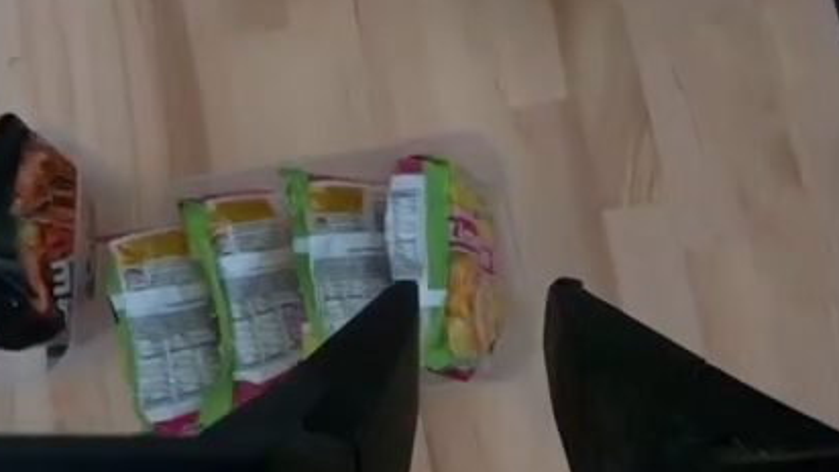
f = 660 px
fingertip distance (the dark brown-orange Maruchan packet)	12in
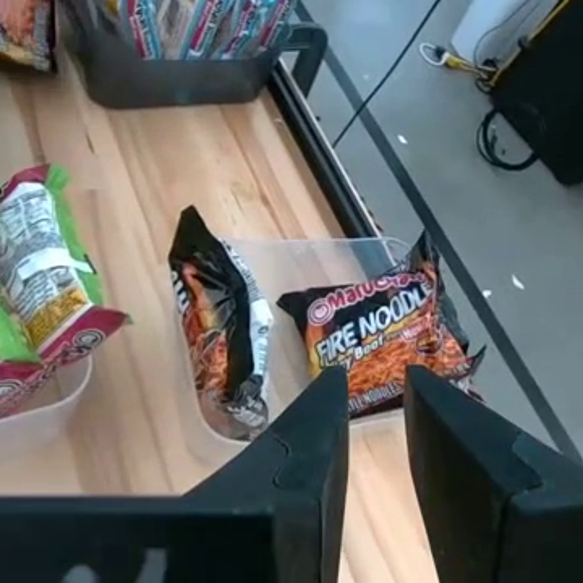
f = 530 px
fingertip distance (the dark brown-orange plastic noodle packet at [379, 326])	11in
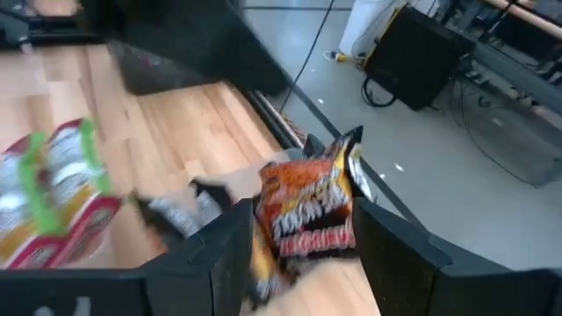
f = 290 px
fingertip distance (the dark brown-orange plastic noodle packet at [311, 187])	5in
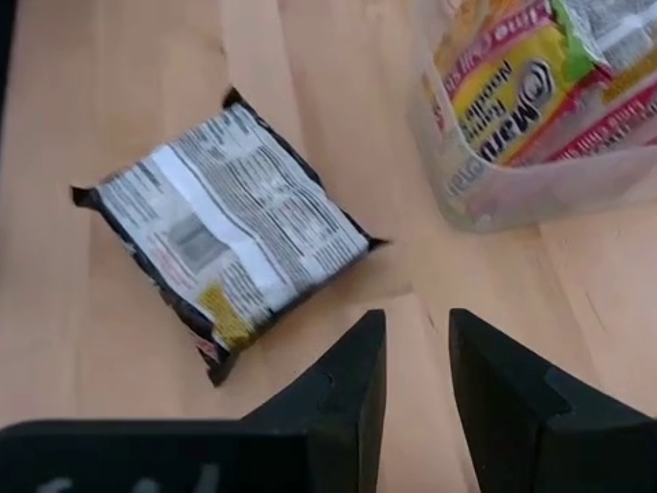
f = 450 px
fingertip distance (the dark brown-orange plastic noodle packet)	6in
